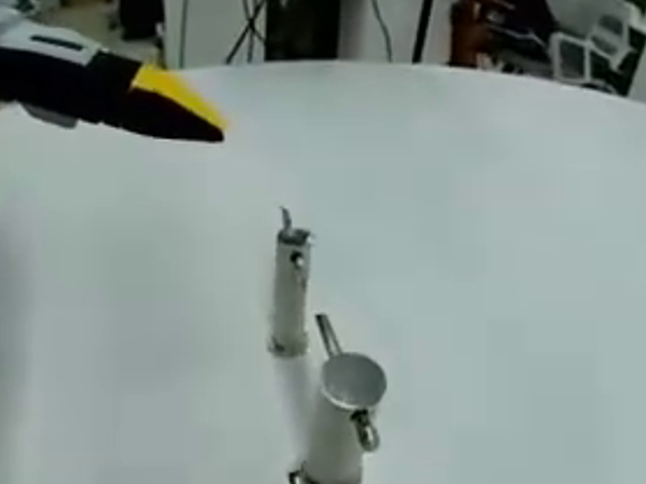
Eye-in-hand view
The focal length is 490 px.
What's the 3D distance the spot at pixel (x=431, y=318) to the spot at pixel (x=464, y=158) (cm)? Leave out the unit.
19.4

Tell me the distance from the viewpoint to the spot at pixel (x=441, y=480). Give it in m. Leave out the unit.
0.176

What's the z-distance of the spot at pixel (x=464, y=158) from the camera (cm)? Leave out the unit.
39.5

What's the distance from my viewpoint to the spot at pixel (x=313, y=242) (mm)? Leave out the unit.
285

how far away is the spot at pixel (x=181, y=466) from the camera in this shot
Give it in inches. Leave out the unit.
6.7

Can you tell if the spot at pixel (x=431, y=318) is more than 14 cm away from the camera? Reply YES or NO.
YES.

